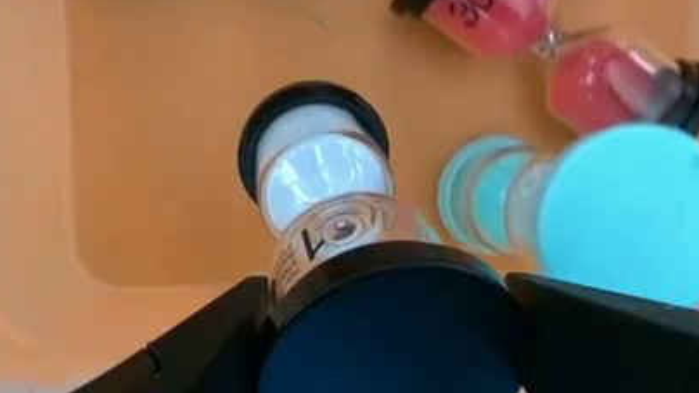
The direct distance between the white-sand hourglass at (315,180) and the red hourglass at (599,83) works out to 11 centimeters.
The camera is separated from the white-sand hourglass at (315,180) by 12 centimeters.
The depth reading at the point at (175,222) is 21 centimeters.
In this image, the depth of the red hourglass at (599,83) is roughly 18 centimeters.
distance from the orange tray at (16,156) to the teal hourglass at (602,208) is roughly 20 centimeters
